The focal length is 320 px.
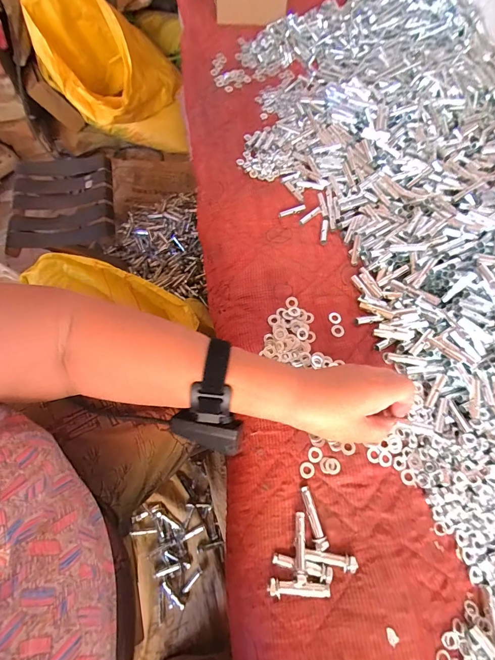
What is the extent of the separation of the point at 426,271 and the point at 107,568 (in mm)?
468

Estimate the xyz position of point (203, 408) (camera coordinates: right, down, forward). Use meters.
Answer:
(-0.039, 0.069, 0.285)

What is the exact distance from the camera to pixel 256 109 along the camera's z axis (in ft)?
1.926

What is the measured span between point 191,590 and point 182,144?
118.8 cm

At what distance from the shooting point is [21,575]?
21.8cm

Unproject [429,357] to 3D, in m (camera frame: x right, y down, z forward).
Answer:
(0.223, 0.034, 0.396)

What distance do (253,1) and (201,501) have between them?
1.077 meters

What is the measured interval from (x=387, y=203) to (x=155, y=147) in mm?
879

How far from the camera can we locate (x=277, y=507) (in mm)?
334

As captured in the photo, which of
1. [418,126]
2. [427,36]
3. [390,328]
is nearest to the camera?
[390,328]

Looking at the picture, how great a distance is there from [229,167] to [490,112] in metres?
0.440

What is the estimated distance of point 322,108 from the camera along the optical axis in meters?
0.551

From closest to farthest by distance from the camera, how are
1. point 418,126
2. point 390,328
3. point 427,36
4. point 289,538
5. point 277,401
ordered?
point 277,401 → point 289,538 → point 390,328 → point 418,126 → point 427,36

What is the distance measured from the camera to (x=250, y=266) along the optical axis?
1.465 ft

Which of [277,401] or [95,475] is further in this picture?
[95,475]

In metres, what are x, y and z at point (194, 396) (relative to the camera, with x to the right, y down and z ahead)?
(-0.047, 0.059, 0.284)

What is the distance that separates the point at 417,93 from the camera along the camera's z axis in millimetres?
528

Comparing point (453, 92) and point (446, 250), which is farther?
point (453, 92)

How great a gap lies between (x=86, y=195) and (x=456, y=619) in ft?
3.098

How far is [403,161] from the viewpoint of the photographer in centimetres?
50.9

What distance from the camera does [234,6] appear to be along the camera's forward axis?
68.1cm

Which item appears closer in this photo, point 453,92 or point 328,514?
point 328,514

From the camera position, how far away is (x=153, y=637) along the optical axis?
1.895ft
